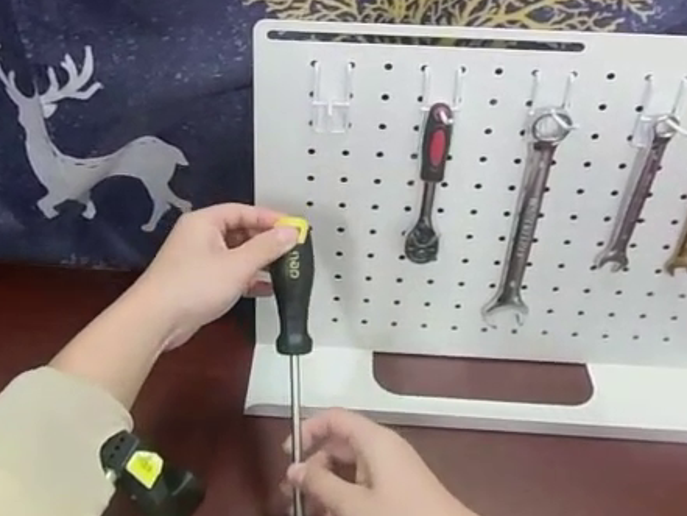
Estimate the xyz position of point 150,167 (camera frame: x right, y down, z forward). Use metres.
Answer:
(-0.167, -0.087, 0.622)

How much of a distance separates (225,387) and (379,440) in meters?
0.21

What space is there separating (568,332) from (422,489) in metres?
0.27

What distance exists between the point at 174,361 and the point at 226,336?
0.05m

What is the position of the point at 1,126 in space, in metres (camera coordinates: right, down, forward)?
(-0.294, -0.125, 0.604)

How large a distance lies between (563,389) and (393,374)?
0.14 metres

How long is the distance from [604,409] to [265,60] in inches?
16.39

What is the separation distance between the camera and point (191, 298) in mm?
410

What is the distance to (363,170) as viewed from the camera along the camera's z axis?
55.9cm

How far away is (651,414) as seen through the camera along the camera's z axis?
63.1cm

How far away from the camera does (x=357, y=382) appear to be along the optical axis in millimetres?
650

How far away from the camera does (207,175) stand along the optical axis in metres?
0.62

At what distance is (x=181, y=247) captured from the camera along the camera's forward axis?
426 mm

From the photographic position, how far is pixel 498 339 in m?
0.66

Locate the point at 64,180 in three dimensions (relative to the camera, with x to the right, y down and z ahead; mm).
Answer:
(-236, -72, 602)

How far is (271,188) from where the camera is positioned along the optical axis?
22.51 inches

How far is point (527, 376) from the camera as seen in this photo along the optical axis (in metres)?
0.66

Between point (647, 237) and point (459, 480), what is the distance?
25.4 centimetres
